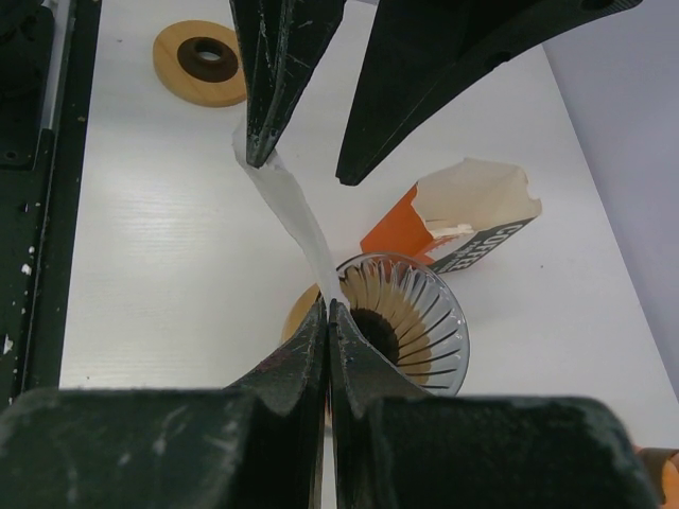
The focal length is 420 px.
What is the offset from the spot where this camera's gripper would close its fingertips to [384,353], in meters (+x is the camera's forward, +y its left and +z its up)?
(0.172, -0.039, -0.054)

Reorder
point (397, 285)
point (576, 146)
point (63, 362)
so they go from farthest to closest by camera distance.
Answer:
point (576, 146) > point (63, 362) > point (397, 285)

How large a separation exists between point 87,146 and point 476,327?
0.46 meters

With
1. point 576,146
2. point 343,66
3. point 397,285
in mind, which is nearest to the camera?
point 397,285

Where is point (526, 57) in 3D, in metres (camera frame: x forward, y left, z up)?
(0.725, -0.330, 0.353)

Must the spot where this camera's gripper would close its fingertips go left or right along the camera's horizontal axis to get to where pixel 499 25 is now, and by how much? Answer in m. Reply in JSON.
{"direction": "right", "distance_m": 0.051}

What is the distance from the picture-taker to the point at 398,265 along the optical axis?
29.2 cm

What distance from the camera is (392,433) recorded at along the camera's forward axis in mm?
32

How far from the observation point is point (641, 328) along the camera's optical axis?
1.857ft

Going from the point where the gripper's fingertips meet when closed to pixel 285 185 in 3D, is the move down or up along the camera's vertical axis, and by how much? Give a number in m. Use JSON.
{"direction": "up", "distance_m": 0.048}

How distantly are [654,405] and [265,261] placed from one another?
51.8cm

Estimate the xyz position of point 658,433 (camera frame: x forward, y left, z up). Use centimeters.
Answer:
(50.7, -39.4, -21.6)

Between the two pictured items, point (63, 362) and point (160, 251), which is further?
point (160, 251)

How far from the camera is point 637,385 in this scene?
0.52 m

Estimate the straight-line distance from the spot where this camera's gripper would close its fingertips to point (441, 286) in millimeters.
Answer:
160

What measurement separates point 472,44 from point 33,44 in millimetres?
487

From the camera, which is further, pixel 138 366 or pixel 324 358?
pixel 138 366

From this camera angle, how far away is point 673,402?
1.751 ft

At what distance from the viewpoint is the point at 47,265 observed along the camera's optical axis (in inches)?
14.11

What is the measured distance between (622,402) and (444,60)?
0.54 metres

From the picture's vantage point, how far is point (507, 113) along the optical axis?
2.123 feet

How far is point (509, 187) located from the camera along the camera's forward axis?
1.386ft

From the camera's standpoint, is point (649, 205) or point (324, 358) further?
point (649, 205)

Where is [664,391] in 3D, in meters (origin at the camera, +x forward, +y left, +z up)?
(0.536, -0.424, -0.175)

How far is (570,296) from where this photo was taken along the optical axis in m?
0.54

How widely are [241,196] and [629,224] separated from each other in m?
0.56

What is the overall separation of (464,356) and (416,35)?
20.2 centimetres
